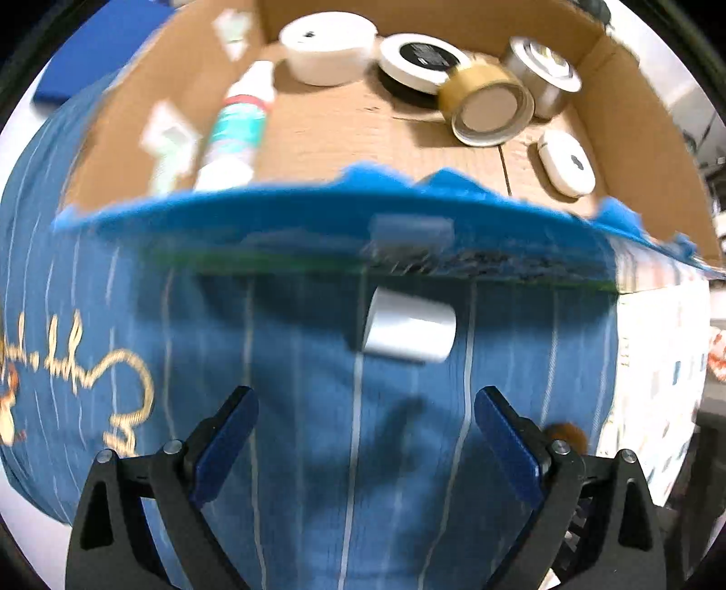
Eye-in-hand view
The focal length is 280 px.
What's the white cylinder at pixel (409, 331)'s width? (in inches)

2 in.

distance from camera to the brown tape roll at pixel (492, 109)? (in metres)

0.13 m.

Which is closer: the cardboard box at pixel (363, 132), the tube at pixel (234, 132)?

The tube.

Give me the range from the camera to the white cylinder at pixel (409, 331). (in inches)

5 in.

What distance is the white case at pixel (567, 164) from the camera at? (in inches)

5 in.

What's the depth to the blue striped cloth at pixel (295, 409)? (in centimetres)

15 cm.

